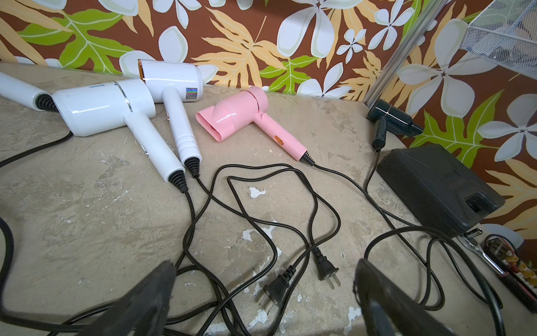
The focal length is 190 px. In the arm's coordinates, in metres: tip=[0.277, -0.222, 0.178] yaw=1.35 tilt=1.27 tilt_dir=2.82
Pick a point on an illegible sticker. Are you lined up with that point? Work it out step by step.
Illegible sticker: at (191, 94)
Going straight down, the gripper lands at: (225, 319)
Gap right in the image ≈ -0.130 m
Gap up in the image ≈ 0.352 m
Image right, in the arm's axes = (cos(yaw), sin(yaw)) = (cos(1.35), sin(1.35)) = (0.219, 0.976)
Image up, in the arm's axes = (-sin(yaw), cos(yaw)) = (-0.976, 0.219)
Move = gap right × image right + gap up × image up = -0.130 × (0.219, 0.976) + 0.352 × (-0.976, 0.219) = (-0.372, -0.050) m
Target = tip + move = (0.277, -0.222) + (-0.372, -0.050) = (-0.095, -0.272) m
Length of the move = √((-0.372)² + (-0.050)²) = 0.375 m
Lined up (within 0.02 m)? 0.375 ≥ 0.02, so no
